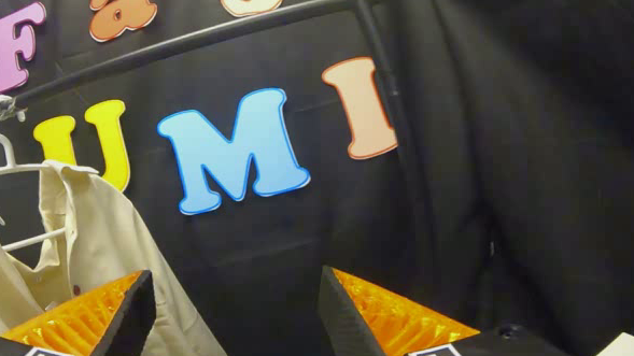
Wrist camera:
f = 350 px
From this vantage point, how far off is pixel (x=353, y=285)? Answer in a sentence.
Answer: Along the camera's viewing axis, pixel (x=353, y=285) is 5.7 inches out.
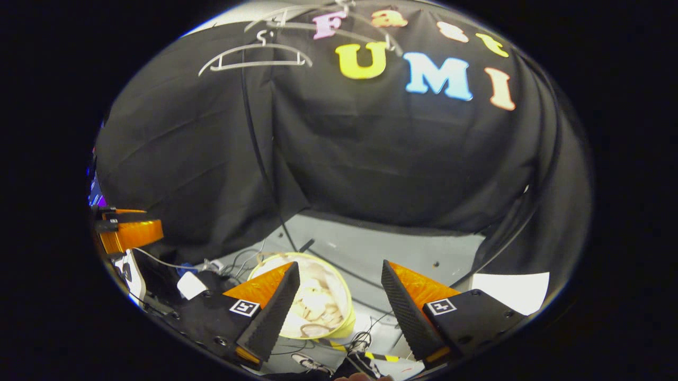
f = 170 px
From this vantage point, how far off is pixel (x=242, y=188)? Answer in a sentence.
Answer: Along the camera's viewing axis, pixel (x=242, y=188) is 45.2 inches out.
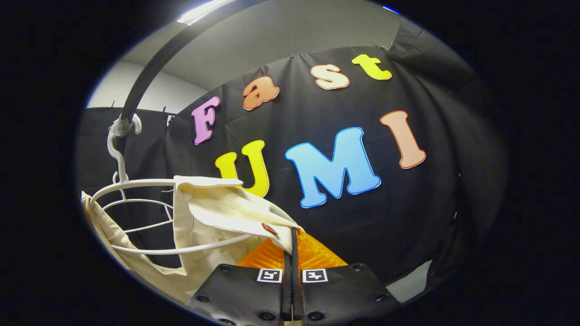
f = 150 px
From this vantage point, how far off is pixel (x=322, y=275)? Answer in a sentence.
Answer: Along the camera's viewing axis, pixel (x=322, y=275) is 2.4 inches out.
